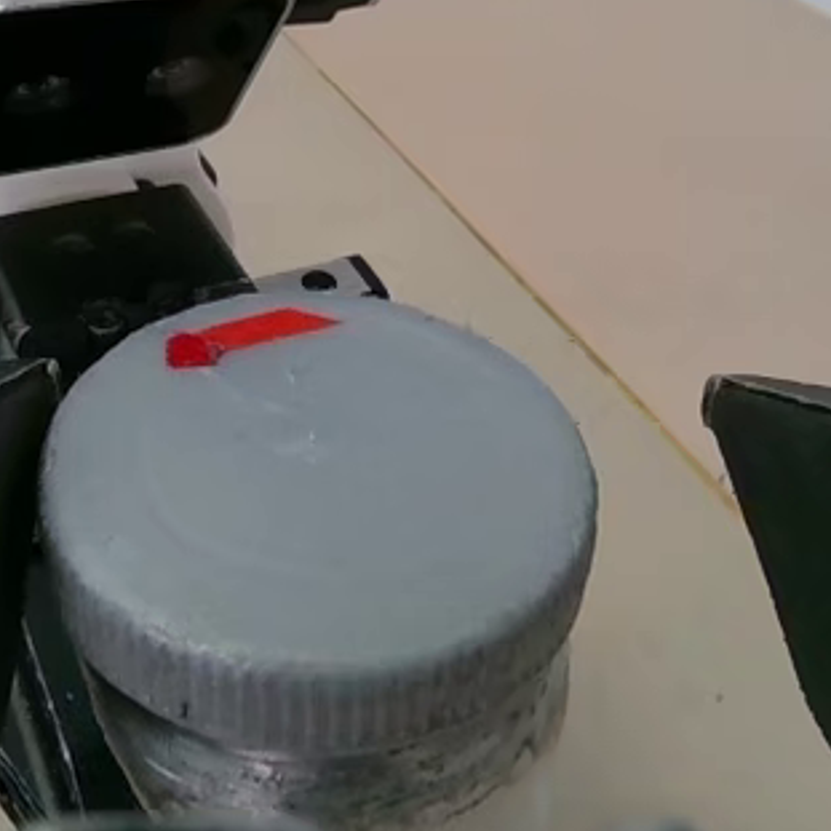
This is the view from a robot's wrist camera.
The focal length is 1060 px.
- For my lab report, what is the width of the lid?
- Approximately 0.044 m
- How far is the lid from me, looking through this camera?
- Approximately 0.084 m
